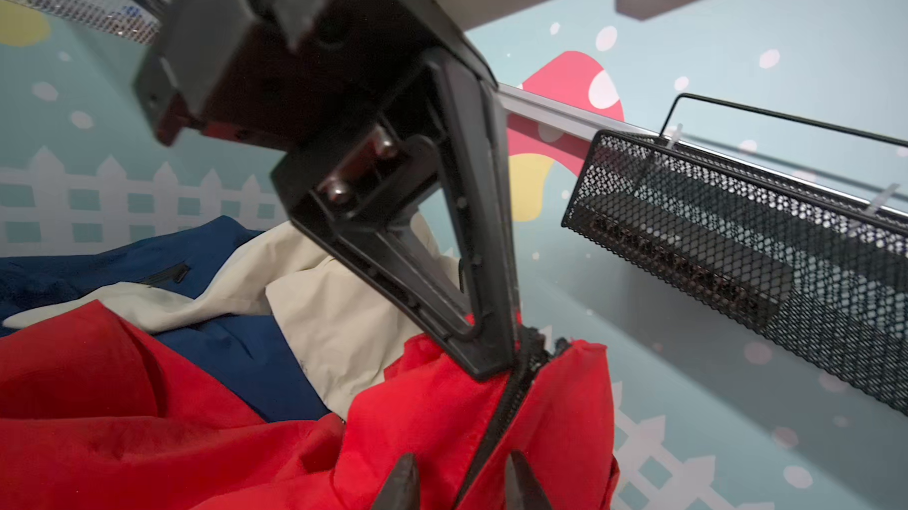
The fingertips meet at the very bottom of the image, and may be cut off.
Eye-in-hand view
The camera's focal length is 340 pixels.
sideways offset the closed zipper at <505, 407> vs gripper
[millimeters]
right: 12 millimeters

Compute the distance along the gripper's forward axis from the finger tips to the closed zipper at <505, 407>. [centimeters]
1.3 centimeters

